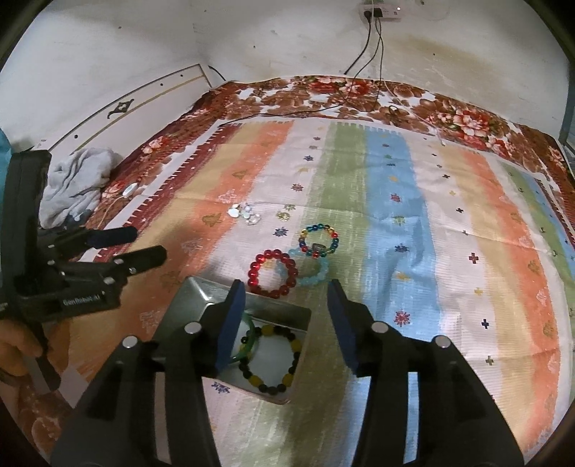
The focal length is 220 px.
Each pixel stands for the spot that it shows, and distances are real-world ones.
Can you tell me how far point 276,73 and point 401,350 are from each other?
1227mm

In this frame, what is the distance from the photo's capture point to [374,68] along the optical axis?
0.75 metres

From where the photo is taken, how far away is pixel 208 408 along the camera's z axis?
17.4 cm

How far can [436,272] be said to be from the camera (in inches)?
10.24

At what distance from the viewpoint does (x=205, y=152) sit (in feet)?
1.89

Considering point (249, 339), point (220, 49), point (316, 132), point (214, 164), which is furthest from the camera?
point (220, 49)

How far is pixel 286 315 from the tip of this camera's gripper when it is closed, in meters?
0.10

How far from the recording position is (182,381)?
0.05 m

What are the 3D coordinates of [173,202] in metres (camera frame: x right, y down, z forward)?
(-0.246, -0.064, 0.429)

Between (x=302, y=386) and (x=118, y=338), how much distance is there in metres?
0.26

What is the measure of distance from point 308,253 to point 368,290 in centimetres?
10.0

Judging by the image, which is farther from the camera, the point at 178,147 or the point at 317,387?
the point at 178,147

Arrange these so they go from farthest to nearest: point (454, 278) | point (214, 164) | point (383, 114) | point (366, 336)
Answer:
point (383, 114)
point (214, 164)
point (454, 278)
point (366, 336)

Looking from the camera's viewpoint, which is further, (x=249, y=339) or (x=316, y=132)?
(x=316, y=132)

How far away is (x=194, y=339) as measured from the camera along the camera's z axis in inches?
2.70

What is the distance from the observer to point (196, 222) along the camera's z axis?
0.38 m

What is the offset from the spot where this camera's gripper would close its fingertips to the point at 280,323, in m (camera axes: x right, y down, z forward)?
(-0.009, 0.068, 0.107)

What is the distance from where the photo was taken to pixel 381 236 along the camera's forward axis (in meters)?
0.32

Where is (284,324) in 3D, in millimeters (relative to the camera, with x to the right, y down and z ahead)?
(-3, 104, 235)

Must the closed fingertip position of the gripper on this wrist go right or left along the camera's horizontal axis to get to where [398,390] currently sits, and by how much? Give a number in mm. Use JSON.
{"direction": "right", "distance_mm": 31}

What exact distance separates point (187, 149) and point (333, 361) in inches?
26.37

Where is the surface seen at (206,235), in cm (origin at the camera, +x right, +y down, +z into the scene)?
(-13.5, 0.5, 35.2)

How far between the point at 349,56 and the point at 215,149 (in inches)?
30.25

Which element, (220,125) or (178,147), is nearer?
(178,147)

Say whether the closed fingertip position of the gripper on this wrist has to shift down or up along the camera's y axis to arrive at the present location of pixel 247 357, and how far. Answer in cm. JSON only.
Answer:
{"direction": "down", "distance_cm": 10.5}

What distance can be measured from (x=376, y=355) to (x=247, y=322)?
20.1cm

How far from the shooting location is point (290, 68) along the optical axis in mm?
887
